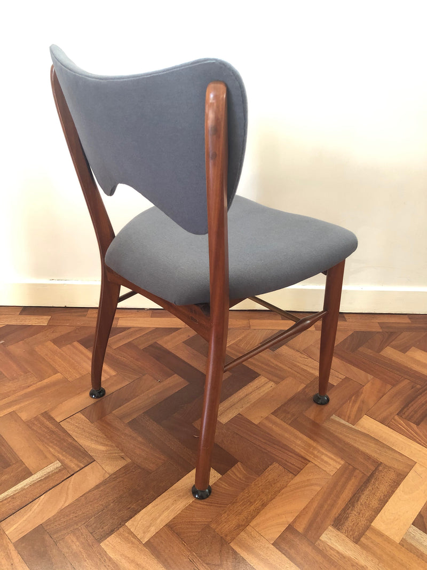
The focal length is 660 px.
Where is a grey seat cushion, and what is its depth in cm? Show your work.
Location: (248, 252)
Edges: (105, 261), (356, 244)
Size in the image = sqrt((356 - 105)^2 + (261 - 244)^2) = 252 px
True size ≈ 53.0 cm
Depth = focal length * true size / size in the image = 660 * 53.0 / 252 = 138.8 cm
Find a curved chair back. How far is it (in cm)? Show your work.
Location: (155, 131)
Edges: (56, 73), (238, 177)
Size in the image = sqrt((238 - 56)^2 + (177 - 73)^2) = 210 px
True size ≈ 36.7 cm
Depth = focal length * true size / size in the image = 660 * 36.7 / 210 = 115.3 cm
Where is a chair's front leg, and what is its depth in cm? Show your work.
Location: (329, 329)
Edges: (321, 404), (340, 262)
Size in the image = sqrt((340 - 321)^2 + (404 - 262)^2) = 143 px
True size ≈ 34.8 cm
Depth = focal length * true size / size in the image = 660 * 34.8 / 143 = 160.6 cm
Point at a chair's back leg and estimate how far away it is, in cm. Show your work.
Location: (210, 409)
Edges: (199, 498), (227, 313)
Size in the image = sqrt((227 - 199)^2 + (498 - 313)^2) = 187 px
True size ≈ 38.2 cm
Depth = focal length * true size / size in the image = 660 * 38.2 / 187 = 134.8 cm
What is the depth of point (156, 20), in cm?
179.7
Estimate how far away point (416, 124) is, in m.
1.928
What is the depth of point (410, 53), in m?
1.833
